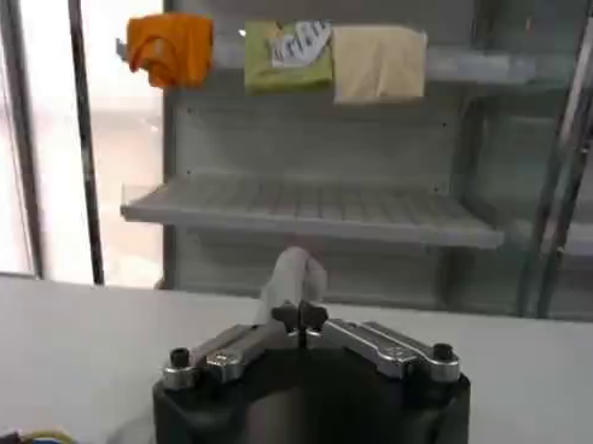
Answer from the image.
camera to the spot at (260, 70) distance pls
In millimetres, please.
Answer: Approximately 850 mm.
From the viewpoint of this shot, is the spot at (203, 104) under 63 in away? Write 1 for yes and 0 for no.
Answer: 1
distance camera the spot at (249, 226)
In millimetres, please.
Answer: Approximately 938 mm.
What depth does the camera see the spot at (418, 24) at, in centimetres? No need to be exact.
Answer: Approximately 119 cm.
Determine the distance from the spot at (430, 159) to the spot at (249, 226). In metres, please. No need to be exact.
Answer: Approximately 0.65 m.
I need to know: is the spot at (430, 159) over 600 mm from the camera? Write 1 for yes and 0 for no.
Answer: 1
